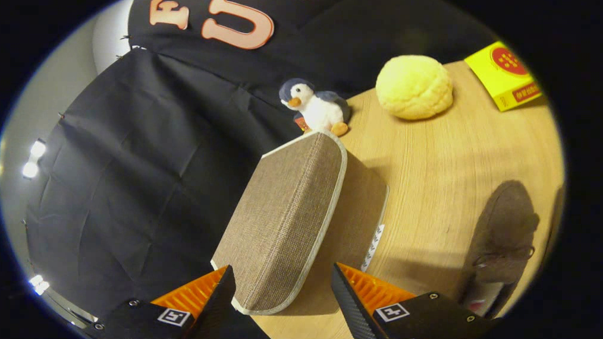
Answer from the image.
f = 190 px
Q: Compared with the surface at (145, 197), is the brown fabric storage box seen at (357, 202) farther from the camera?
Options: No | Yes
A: No
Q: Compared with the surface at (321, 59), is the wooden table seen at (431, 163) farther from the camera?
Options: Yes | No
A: No
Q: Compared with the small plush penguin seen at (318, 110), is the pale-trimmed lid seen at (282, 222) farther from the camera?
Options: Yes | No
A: No
